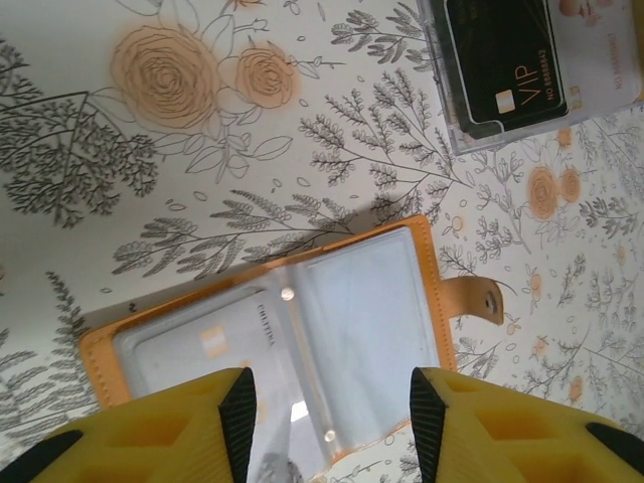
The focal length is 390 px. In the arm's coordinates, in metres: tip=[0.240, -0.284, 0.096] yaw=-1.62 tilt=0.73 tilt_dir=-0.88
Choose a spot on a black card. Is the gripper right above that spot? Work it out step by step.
Black card: at (504, 77)
Going straight down, the gripper lands at: (233, 335)
Offset right in the image ≈ 0.144 m
Offset up in the image ≈ 0.123 m
Image right, in the arm's axes = (cos(yaw), sin(yaw)) = (cos(-1.62), sin(-1.62)) = (-0.049, -0.999)
Image up, in the arm's axes = (-sin(yaw), cos(yaw)) = (0.999, -0.049)
Move = offset right × image right + offset up × image up = 0.144 × (-0.049, -0.999) + 0.123 × (0.999, -0.049) = (0.116, -0.150) m
Target = tip + move = (0.240, -0.284) + (0.116, -0.150) = (0.356, -0.434) m
Distance to move = √(0.116² + (-0.150)²) = 0.190 m
Lined up (within 0.02 m)? 0.190 ≥ 0.02, so no
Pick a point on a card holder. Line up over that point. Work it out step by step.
Card holder: at (334, 322)
Going straight down, the gripper lands at: (233, 335)
Offset right in the image ≈ 0.045 m
Offset up in the image ≈ 0.000 m
Image right, in the arm's axes = (cos(yaw), sin(yaw)) = (cos(-1.62), sin(-1.62)) = (-0.049, -0.999)
Image up, in the arm's axes = (-sin(yaw), cos(yaw)) = (0.999, -0.049)
Move = offset right × image right + offset up × image up = 0.045 × (-0.049, -0.999) + 0.000 × (0.999, -0.049) = (-0.002, -0.045) m
Target = tip + move = (0.240, -0.284) + (-0.002, -0.045) = (0.238, -0.329) m
Distance to move = √((-0.002)² + (-0.045)²) = 0.045 m
Lined up already (within 0.02 m)? 0.045 ≥ 0.02, so no
